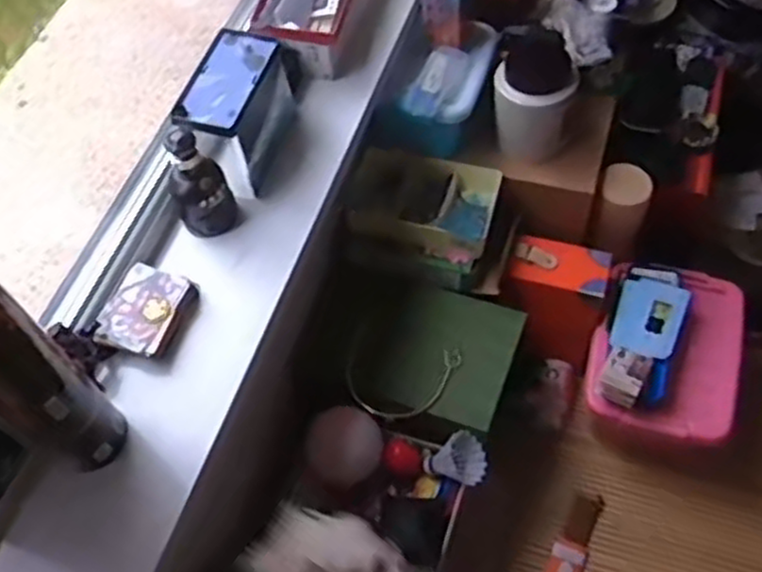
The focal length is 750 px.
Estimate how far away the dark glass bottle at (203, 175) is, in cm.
78.7
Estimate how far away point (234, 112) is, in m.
0.804
